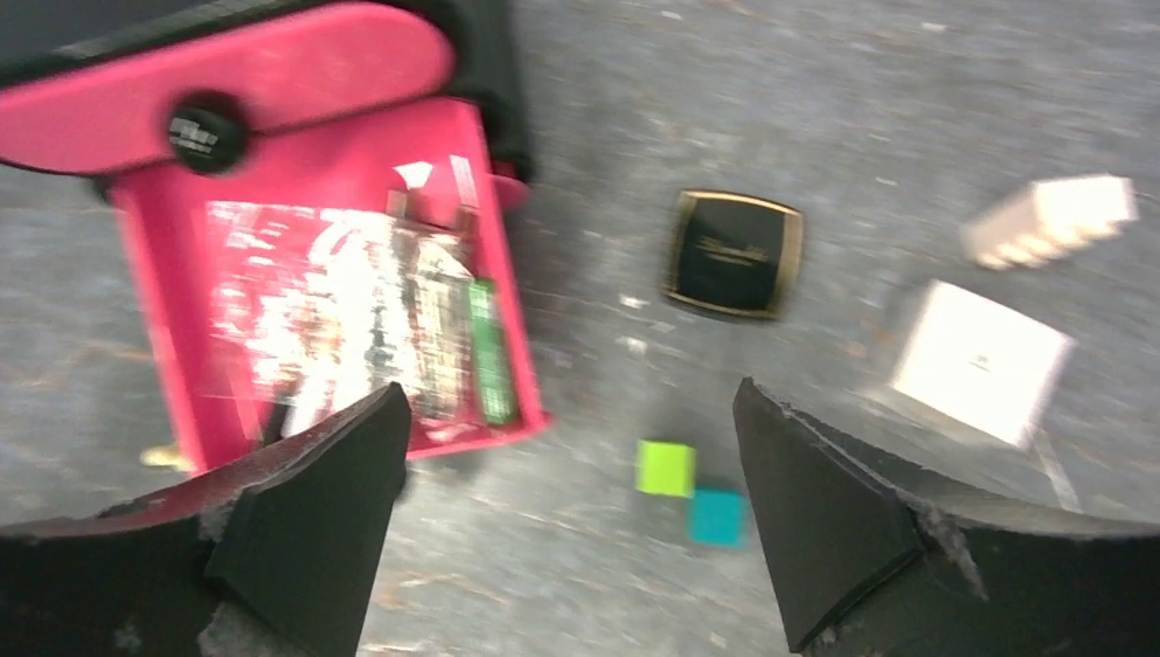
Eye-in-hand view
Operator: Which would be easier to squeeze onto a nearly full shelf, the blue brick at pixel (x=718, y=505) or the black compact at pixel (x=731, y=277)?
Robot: the blue brick
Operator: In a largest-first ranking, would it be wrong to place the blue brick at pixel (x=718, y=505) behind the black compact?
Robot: no
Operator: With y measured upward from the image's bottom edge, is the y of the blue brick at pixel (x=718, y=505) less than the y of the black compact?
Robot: yes
